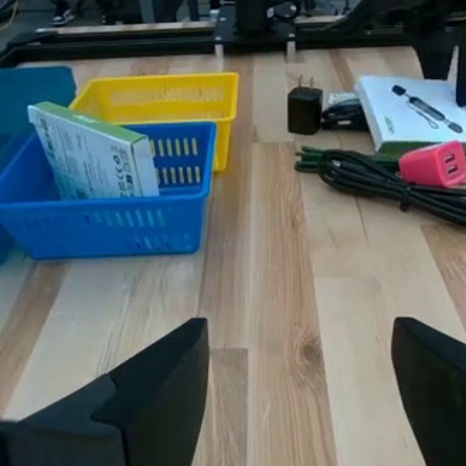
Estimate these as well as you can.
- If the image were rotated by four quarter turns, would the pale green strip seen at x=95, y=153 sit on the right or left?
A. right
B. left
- B
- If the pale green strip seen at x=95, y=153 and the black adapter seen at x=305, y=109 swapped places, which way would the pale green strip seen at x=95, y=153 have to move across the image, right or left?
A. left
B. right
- B
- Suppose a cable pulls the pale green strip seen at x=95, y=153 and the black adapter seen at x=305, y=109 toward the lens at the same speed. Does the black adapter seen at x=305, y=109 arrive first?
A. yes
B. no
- B
